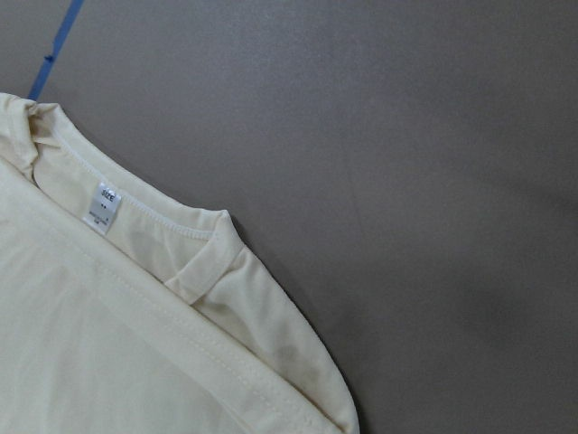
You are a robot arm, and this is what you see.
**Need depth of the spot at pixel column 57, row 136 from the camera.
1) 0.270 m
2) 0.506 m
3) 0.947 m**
1)

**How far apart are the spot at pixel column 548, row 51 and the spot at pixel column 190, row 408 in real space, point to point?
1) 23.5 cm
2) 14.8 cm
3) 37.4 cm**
1)

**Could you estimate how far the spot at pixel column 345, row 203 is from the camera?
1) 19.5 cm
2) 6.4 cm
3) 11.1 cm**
1)

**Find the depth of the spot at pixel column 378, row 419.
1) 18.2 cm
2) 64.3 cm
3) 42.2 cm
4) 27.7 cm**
1)

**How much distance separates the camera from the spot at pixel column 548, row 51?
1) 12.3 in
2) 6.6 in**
2)

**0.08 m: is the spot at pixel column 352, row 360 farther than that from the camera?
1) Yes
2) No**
1)

